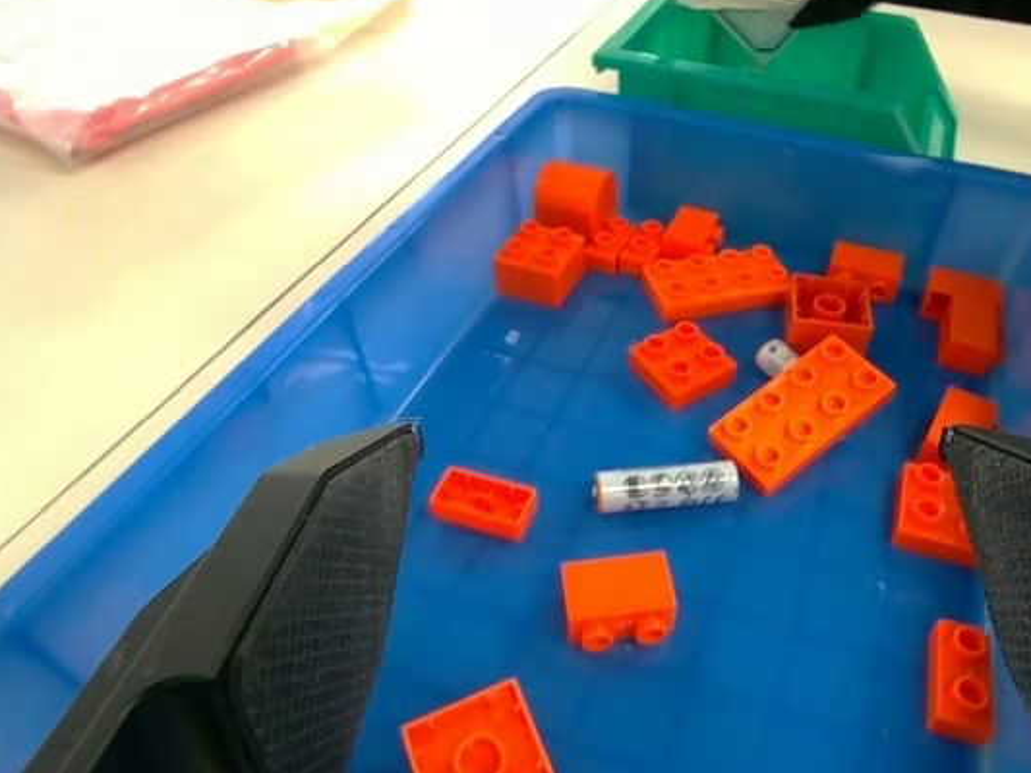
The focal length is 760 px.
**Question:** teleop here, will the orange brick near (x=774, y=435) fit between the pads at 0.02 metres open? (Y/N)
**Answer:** N

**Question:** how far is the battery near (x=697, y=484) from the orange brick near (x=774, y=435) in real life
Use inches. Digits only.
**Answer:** 1.4

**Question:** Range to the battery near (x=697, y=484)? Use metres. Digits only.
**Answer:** 0.241

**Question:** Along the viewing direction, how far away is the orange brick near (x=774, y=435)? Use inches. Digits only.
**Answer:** 10.1

